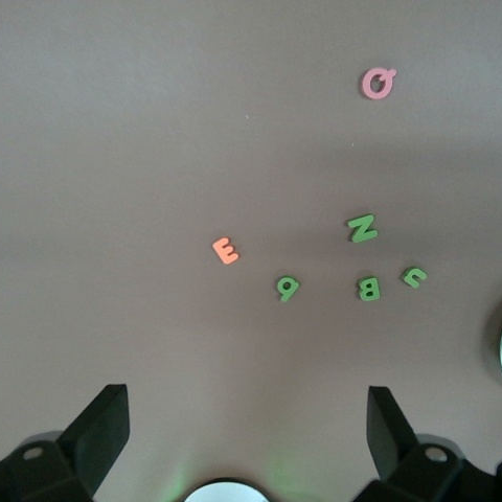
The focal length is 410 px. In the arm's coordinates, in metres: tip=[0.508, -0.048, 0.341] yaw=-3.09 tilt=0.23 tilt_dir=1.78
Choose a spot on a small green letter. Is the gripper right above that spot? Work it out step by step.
Small green letter: pixel (368, 287)
Going straight down, the gripper lands at: (253, 218)
Gap right in the picture ≈ 0.147 m
Gap up in the picture ≈ -0.096 m
Picture right, in the arm's axes = (cos(yaw), sin(yaw)) = (cos(-3.09), sin(-3.09)) = (-0.999, -0.052)
Picture up, in the arm's axes = (-sin(yaw), cos(yaw)) = (0.052, -0.999)
Move = gap right × picture right + gap up × picture up = 0.147 × (-0.999, -0.052) + (-0.096) × (0.052, -0.999) = (-0.152, 0.088) m
Target = tip + move = (0.508, -0.048) + (-0.152, 0.088) = (0.356, 0.040) m
Length of the move = √((-0.152)² + 0.088²) = 0.176 m
Lined up (within 0.02 m)? 0.176 ≥ 0.02, so no
